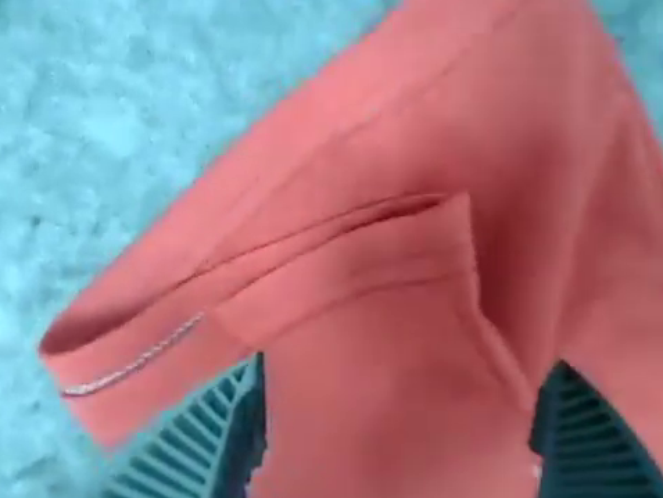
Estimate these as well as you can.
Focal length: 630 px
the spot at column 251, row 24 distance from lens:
6.4 inches.
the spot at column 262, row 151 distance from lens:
6.7 inches.
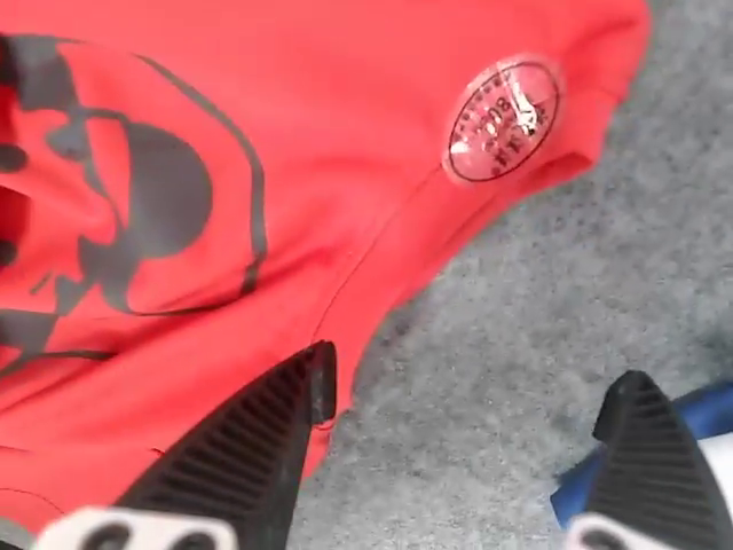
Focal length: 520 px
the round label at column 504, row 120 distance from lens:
5.7 inches.
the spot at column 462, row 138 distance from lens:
5.7 inches.
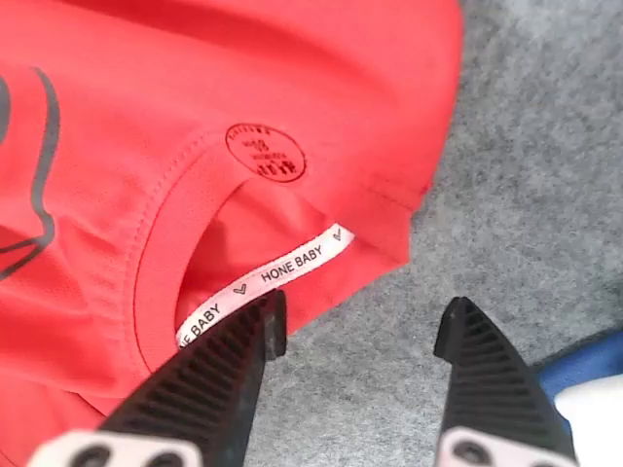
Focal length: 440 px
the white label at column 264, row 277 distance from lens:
6.4 inches.
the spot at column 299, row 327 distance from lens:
7.1 inches.
